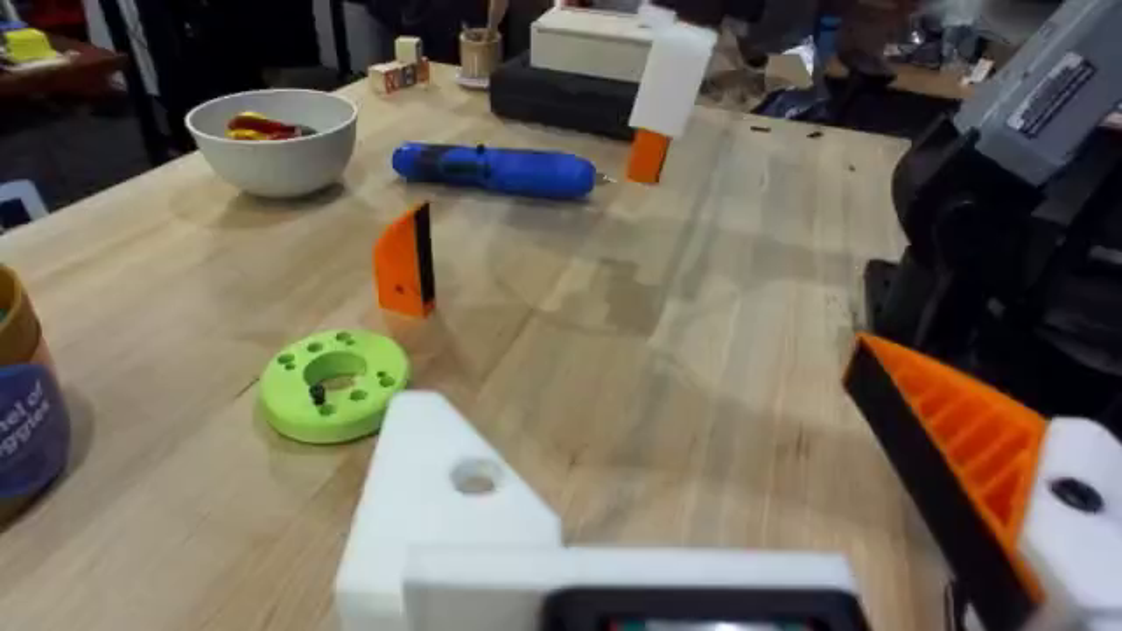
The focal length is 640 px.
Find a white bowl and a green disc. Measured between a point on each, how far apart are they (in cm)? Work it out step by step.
White bowl: at (274, 167), depth ≈ 56.4 cm
Green disc: at (353, 361), depth ≈ 41.0 cm
Difference in the image plane ≈ 20.1 cm
Depth difference = 56.4 − 41.0 = 15.4 cm
Total distance = √(difference in the image plane² + depth difference²) = √(20.1² + 15.4²) = 25.3 cm
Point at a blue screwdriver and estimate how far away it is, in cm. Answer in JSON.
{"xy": [516, 172], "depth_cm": 62.9}
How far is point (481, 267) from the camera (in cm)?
54.0
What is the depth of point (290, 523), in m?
0.328
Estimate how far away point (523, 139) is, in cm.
79.0
